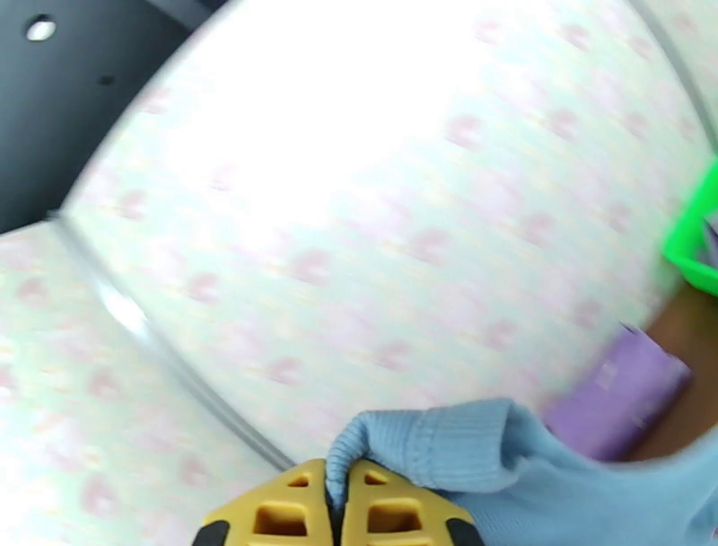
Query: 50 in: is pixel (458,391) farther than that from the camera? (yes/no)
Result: no
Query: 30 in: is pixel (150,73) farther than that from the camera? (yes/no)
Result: yes
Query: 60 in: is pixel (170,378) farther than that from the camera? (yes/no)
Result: no
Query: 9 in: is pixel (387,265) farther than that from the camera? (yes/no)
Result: yes
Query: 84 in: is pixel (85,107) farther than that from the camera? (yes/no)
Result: no
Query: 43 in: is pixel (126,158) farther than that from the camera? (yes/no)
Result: no
